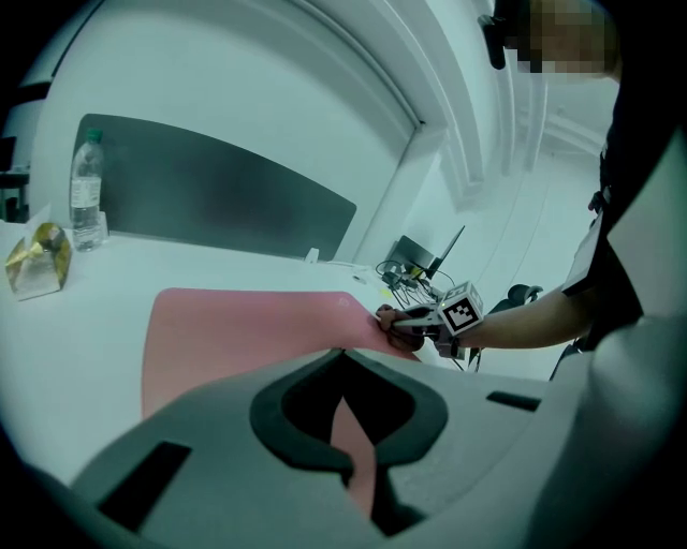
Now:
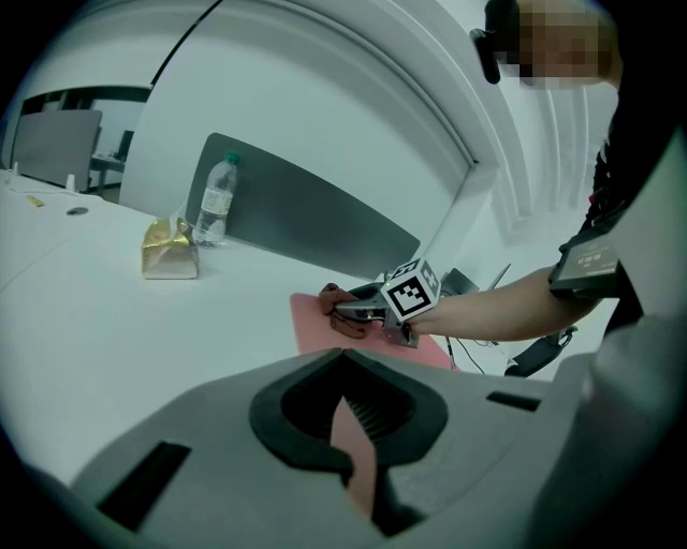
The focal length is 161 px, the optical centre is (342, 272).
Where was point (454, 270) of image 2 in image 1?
[404, 238]
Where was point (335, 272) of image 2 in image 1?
[254, 255]
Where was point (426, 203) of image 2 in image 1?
[367, 166]
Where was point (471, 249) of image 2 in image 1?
[421, 215]
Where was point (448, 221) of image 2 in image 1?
[394, 186]
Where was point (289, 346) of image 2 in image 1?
[134, 368]
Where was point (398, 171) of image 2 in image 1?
[330, 130]
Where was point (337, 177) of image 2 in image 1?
[252, 141]
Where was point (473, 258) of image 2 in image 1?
[425, 225]
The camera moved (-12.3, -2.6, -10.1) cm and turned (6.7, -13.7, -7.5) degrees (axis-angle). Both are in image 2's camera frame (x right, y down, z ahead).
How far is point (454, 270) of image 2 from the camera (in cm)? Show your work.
In image 1: (404, 238)
Lens distortion: too large to triangulate
Depth ~ 91.1 cm
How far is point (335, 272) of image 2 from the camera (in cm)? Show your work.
In image 1: (254, 255)
Lens distortion: too large to triangulate
Depth ~ 56.9 cm
